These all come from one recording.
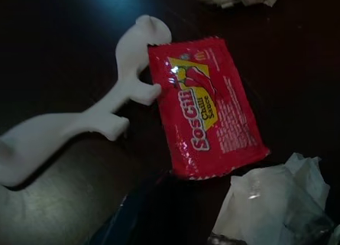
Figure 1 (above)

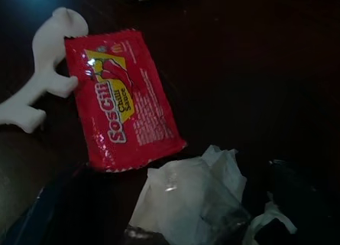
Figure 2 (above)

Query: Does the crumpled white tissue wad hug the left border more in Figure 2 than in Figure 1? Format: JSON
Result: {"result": "yes"}
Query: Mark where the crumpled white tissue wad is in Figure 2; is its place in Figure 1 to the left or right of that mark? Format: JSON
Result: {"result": "right"}
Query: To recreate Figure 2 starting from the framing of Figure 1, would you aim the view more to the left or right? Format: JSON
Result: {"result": "right"}
